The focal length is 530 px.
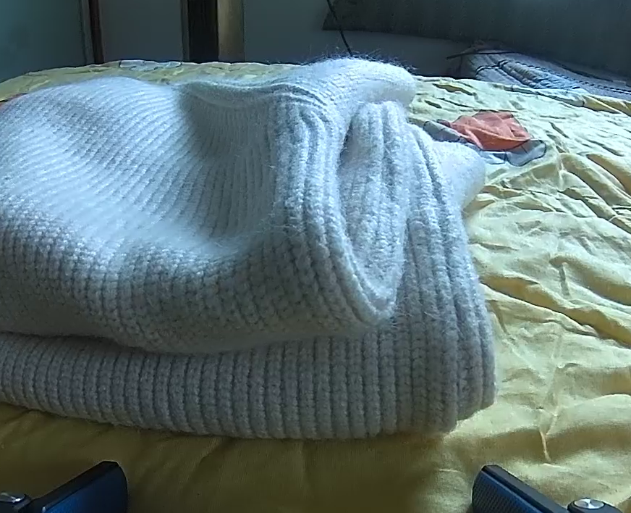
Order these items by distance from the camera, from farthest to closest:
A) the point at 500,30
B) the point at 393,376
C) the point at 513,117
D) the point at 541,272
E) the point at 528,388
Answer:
the point at 500,30
the point at 513,117
the point at 541,272
the point at 528,388
the point at 393,376

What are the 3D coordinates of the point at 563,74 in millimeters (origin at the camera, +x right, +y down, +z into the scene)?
(564, -436, 1107)

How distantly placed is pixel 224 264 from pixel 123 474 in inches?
2.47

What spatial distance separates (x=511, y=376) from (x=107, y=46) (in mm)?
1774

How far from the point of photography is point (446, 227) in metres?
0.16

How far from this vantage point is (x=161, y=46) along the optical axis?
1.57 meters

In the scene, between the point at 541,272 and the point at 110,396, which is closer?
the point at 110,396

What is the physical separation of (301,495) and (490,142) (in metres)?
0.34

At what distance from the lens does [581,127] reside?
549 mm

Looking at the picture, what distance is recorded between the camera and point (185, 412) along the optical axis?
14.5 centimetres

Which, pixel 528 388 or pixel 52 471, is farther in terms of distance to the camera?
pixel 528 388

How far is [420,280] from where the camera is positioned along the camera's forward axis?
0.15m

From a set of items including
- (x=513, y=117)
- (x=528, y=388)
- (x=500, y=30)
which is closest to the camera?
(x=528, y=388)

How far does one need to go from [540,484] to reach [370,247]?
0.268ft

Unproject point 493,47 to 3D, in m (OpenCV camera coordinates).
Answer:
(0.480, -0.583, 1.345)

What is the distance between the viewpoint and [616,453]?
0.14m

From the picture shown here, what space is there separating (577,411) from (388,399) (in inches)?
2.75

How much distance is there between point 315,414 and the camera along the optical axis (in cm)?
14.2

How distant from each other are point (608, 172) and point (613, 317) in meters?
0.22

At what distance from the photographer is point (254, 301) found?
129 millimetres

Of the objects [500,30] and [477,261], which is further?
[500,30]

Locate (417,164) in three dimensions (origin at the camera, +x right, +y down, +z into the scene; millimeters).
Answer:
(35, -32, 185)

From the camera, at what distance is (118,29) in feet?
5.15
